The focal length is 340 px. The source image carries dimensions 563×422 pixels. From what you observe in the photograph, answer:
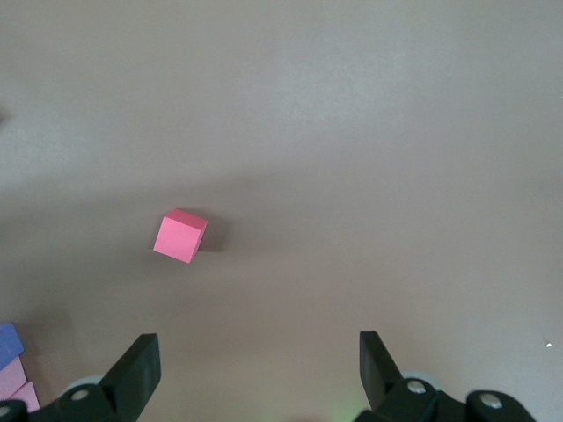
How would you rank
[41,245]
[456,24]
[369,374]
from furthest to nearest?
[41,245]
[456,24]
[369,374]

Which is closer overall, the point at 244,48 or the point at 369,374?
the point at 369,374

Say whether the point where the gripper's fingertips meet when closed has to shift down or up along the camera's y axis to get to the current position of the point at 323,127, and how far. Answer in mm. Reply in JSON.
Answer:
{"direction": "up", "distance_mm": 197}

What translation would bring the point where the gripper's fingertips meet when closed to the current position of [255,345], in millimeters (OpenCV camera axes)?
(-42, 189, 471)

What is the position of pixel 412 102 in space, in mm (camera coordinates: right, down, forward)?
(204, -175, 538)

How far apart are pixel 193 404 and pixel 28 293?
372 millimetres

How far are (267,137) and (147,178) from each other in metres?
0.21

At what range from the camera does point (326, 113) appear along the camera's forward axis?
0.54m

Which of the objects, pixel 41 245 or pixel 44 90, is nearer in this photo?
pixel 44 90

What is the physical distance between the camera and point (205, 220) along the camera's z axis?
0.58m

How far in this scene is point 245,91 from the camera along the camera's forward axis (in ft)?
1.75

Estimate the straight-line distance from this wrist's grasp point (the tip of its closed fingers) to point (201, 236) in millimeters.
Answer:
420

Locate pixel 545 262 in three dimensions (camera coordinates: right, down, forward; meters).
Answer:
(0.467, 0.089, 0.601)

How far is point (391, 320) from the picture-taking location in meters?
0.62

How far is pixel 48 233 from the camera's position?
1.915 ft

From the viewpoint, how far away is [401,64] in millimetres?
525

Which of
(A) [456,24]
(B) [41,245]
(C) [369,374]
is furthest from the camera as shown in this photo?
(B) [41,245]

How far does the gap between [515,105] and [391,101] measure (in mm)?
199

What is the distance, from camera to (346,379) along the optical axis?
0.65 metres

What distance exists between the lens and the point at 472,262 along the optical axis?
1.970ft

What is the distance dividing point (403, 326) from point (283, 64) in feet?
1.66

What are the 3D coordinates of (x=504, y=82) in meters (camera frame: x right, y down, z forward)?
(0.348, -0.205, 0.531)

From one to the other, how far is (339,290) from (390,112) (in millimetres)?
315

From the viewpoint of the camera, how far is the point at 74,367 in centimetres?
64.6

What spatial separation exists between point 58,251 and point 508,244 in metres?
0.79

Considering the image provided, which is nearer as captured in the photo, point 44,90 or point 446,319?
point 44,90

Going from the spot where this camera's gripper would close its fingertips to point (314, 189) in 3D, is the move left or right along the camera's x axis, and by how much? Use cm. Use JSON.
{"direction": "right", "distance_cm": 6.2}
